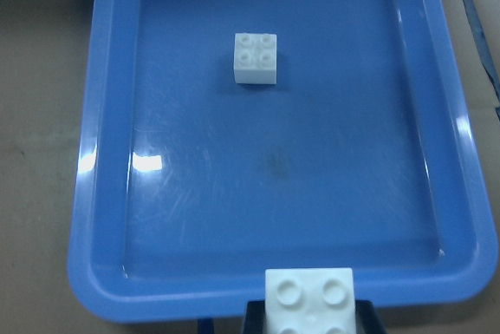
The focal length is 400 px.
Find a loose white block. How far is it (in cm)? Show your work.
Location: (256, 58)
Edge pixels: (254, 34), (254, 84)
Size in pixels = 84 - 34 = 50 px
True size ≈ 3.8 cm
Depth = focal length · true size / size in pixels = 400 · 3.8 / 50 = 30.4 cm
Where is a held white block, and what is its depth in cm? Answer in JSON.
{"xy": [311, 315], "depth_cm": 14.0}
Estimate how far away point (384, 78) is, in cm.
32.0
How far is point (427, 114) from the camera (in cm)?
29.6
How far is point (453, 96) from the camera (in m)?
0.276
